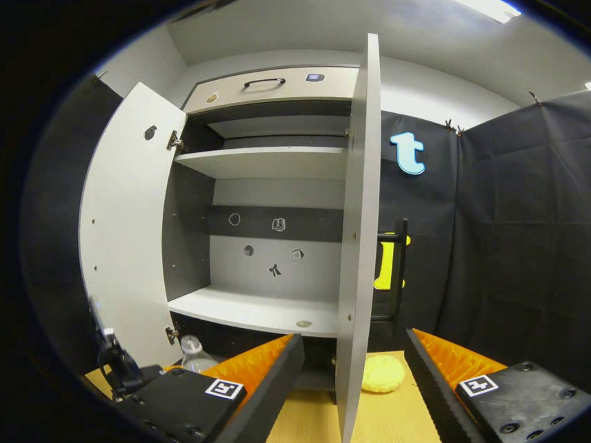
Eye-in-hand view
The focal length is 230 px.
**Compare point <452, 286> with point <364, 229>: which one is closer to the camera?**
point <364, 229>

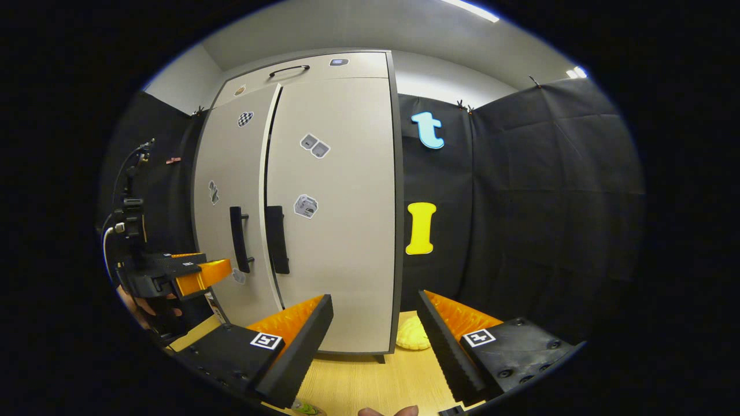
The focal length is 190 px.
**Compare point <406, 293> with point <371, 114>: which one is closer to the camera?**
point <371, 114>

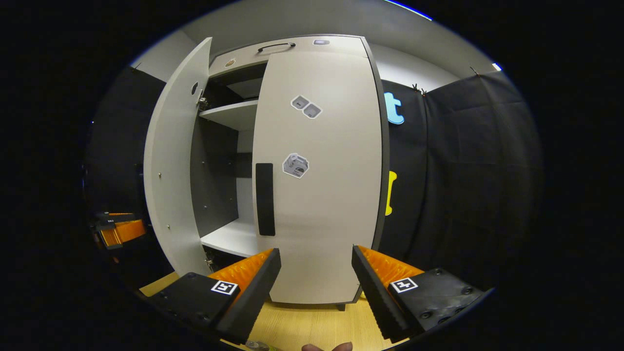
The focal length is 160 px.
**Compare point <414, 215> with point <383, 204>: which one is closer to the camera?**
point <383, 204>

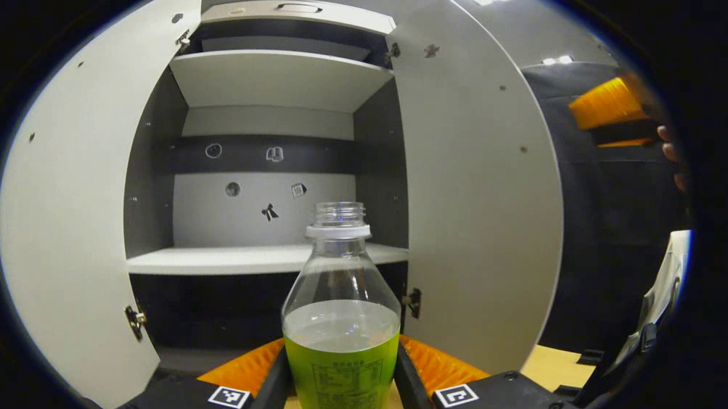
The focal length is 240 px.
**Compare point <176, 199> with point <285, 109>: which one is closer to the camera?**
point <176, 199>

